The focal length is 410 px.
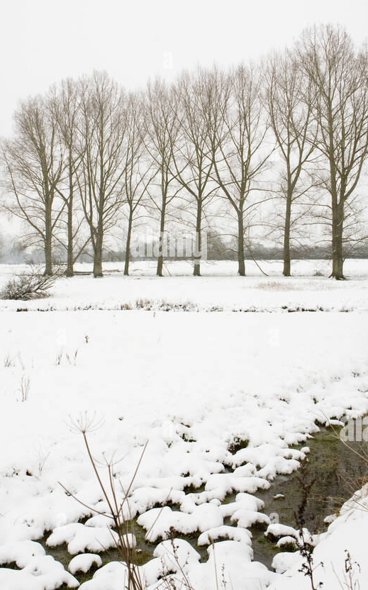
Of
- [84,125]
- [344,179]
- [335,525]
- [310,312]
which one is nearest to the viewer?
[335,525]

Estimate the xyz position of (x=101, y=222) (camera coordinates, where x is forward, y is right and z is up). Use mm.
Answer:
(28414, -5833, 5145)

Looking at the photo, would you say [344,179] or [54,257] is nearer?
[344,179]

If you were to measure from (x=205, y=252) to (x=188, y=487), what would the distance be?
24214mm

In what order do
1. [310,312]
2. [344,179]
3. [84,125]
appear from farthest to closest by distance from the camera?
1. [84,125]
2. [344,179]
3. [310,312]

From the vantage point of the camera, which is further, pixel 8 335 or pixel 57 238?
pixel 57 238

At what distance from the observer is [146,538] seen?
145 inches

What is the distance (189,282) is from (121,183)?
1016 cm

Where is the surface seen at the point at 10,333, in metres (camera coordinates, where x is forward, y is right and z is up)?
(9.65, -4.12, -0.88)

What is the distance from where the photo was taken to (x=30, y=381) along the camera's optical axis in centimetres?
670

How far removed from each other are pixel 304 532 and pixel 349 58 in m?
25.6

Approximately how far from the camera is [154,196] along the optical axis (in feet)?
95.0

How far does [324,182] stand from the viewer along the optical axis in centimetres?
2368

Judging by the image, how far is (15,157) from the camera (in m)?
27.8

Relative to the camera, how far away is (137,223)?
29.7m

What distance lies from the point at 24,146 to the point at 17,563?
28.9 m

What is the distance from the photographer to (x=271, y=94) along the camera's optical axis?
24574 millimetres

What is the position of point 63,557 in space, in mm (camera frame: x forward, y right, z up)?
(3522, -1018, -2182)

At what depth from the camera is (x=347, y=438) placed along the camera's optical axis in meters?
5.66

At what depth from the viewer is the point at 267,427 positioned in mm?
5826

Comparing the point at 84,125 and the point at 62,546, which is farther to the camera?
the point at 84,125

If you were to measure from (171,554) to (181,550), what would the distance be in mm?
89

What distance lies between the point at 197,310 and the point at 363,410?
9.03 m
